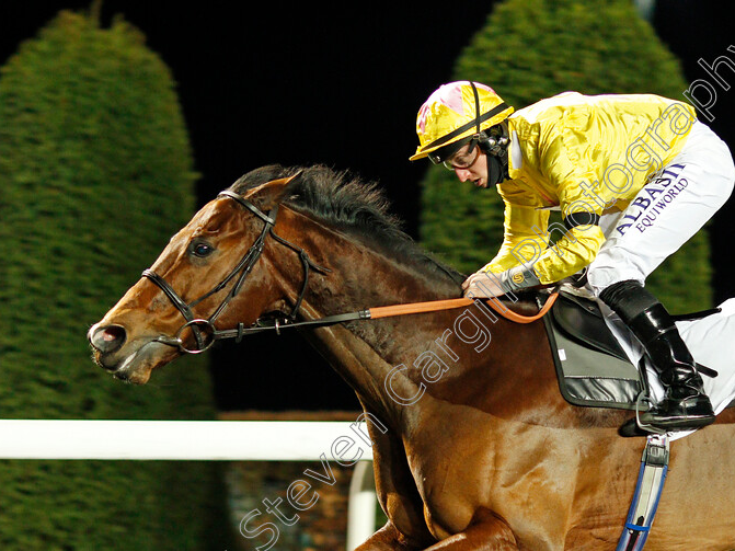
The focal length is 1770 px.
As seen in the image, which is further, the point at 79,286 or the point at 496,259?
the point at 79,286

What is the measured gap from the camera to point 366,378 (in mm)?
5446

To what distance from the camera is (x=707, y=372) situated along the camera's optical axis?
5395 millimetres

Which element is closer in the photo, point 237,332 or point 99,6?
point 237,332

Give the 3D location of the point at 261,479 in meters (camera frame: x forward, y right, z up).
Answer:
(10.39, -0.62, -1.20)

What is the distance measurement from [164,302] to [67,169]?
2593 mm

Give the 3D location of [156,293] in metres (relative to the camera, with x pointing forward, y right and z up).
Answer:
(5.04, -0.60, -0.05)

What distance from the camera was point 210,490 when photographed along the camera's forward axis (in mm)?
7929

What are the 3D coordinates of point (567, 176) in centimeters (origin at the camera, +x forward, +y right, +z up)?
(527, 60, 29)

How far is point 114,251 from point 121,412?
68 centimetres

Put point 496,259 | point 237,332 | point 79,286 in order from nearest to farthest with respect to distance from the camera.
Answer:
point 237,332 → point 496,259 → point 79,286

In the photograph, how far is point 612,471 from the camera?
5.29m

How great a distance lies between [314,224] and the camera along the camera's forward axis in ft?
17.7

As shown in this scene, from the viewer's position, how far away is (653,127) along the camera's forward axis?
225 inches

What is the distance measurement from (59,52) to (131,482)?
6.30 feet

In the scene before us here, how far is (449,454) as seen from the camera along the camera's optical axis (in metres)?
5.13

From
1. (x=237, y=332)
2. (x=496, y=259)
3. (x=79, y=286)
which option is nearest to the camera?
(x=237, y=332)

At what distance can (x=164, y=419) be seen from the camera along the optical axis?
7.65 meters

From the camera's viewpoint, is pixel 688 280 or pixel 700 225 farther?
pixel 688 280

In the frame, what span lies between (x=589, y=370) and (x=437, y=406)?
0.48 metres

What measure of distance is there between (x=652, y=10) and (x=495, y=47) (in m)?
1.28

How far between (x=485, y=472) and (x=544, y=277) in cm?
63

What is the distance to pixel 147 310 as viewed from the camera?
4990 millimetres
